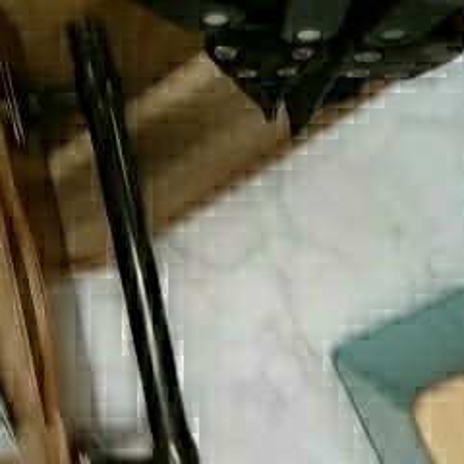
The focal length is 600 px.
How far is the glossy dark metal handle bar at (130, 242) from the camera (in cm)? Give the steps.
Actual span ≈ 2.0 cm
Edges: (115, 246), (149, 239)
Span in pixels = √((149 − 115)² + (246 − 239)²) = 35 px
Depth = focal length × actual span ÷ span in pixels = 600 × 2.0 ÷ 35 = 34.3 cm
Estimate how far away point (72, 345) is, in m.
0.375
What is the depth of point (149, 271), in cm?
33.6
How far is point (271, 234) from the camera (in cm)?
41.6
